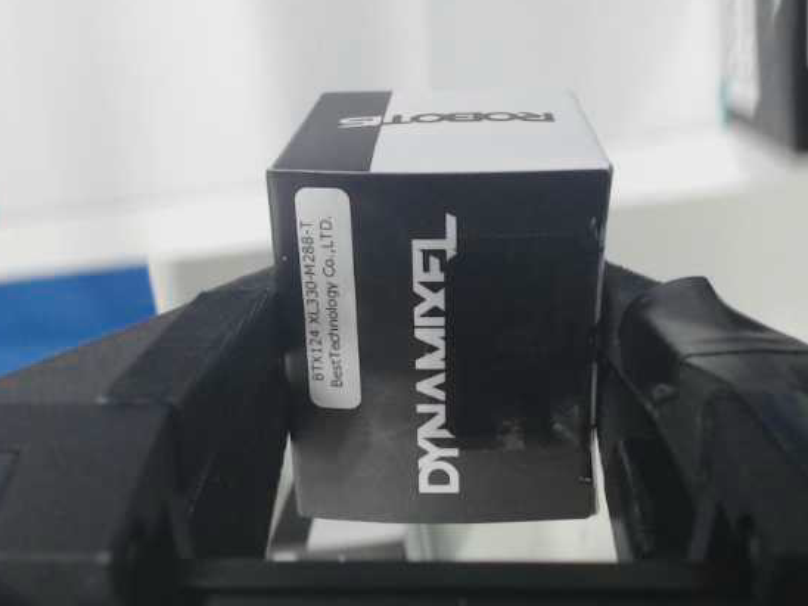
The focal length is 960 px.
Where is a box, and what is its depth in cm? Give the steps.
Pixel: (441, 313)
Endpoints: (282, 307), (599, 309)
Apparent span = √((599 - 282)² + (309 - 307)²) = 317 px
Actual span ≈ 4.4 cm
Distance from the camera = focal length · actual span / apparent span = 960 · 4.4 / 317 = 13.3 cm
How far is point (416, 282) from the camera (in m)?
0.132
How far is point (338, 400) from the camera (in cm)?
14.2
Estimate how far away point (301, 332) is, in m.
0.138
